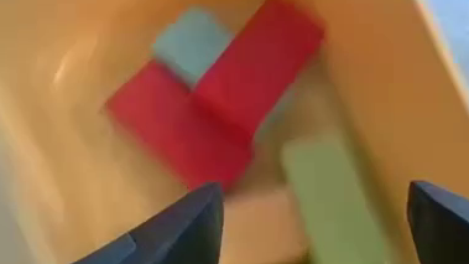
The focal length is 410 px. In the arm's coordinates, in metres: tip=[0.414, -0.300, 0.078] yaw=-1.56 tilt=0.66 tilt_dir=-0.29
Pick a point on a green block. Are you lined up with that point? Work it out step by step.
Green block: pixel (342, 226)
Where the gripper would land if lowered straight down: (274, 212)
Error right in the image ~ 0.028 m
Error up in the image ~ -0.005 m
Image right, in the arm's axes = (cos(yaw), sin(yaw)) = (cos(-1.56), sin(-1.56)) = (0.011, -1.000)
Image up, in the arm's axes = (-sin(yaw), cos(yaw)) = (1.000, 0.011)
Move = error right * image right + error up * image up = 0.028 * (0.011, -1.000) + (-0.005) * (1.000, 0.011) = (-0.005, -0.028) m
New position = tip + move = (0.414, -0.300) + (-0.005, -0.028) = (0.409, -0.328) m
Distance to move = sqrt((-0.005)**2 + (-0.028)**2) = 0.028 m
Lined up (within 0.02 m)? 0.028 >= 0.02, so no
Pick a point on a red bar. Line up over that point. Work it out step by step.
Red bar: pixel (173, 127)
Where the gripper would land if lowered straight down: (274, 212)
Error right in the image ~ -0.044 m
Error up in the image ~ 0.034 m
Image right, in the arm's axes = (cos(yaw), sin(yaw)) = (cos(-1.56), sin(-1.56)) = (0.011, -1.000)
Image up, in the arm's axes = (-sin(yaw), cos(yaw)) = (1.000, 0.011)
Move = error right * image right + error up * image up = -0.044 * (0.011, -1.000) + 0.034 * (1.000, 0.011) = (0.034, 0.044) m
New position = tip + move = (0.414, -0.300) + (0.034, 0.044) = (0.448, -0.256) m
Distance to move = sqrt(0.034**2 + 0.044**2) = 0.056 m
Lined up before the move (within 0.02 m)? 0.056 >= 0.02, so no
